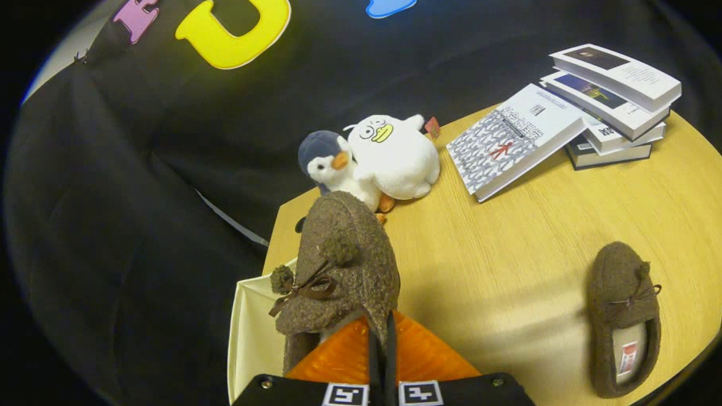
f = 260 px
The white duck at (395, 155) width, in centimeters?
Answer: Approximately 14.8cm.
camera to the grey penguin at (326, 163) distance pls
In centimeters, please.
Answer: Roughly 42.9cm.
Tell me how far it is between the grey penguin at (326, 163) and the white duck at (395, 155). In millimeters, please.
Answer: approx 123mm
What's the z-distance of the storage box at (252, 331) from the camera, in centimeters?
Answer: 32.9cm.
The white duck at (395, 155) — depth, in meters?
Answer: I'd estimate 0.447m.
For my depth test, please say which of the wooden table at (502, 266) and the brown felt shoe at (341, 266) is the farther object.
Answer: The wooden table is the farther one.
